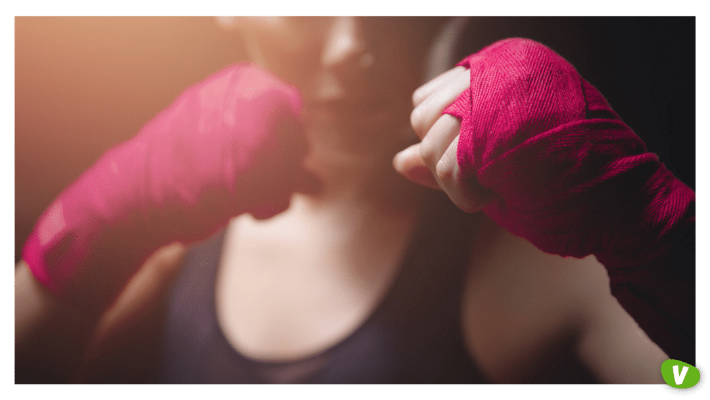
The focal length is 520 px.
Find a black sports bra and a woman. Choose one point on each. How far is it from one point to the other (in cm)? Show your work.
Black sports bra: at (361, 355), depth ~ 54.0 cm
Woman: at (373, 250), depth ~ 53.9 cm
Offset across the image ~ 10.9 cm
Depth offset = 54.0 - 53.9 = 0.1 cm
Straight-line distance = sqrt(offset across the image**2 + depth offset**2) = sqrt(10.9**2 + 0.1**2) = 10.9 cm
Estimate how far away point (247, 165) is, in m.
0.52
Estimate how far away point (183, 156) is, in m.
0.53
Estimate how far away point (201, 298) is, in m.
0.54
